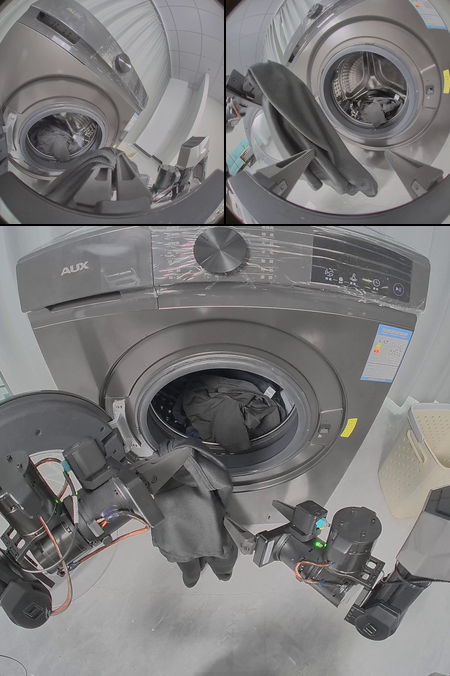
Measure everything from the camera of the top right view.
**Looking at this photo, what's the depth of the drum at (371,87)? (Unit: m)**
Relative to the camera, the drum at (371,87) sits at a depth of 0.429 m.

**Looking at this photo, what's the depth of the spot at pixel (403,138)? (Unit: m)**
Relative to the camera, the spot at pixel (403,138) sits at a depth of 0.190 m.

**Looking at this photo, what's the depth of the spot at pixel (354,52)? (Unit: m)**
Relative to the camera, the spot at pixel (354,52) sits at a depth of 0.156 m.

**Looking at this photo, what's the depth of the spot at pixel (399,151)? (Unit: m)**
Relative to the camera, the spot at pixel (399,151) sits at a depth of 0.217 m.

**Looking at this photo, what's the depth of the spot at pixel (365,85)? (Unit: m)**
Relative to the camera, the spot at pixel (365,85) sits at a depth of 0.446 m.

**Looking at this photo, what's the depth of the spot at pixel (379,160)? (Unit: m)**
Relative to the camera, the spot at pixel (379,160) sits at a depth of 0.312 m.

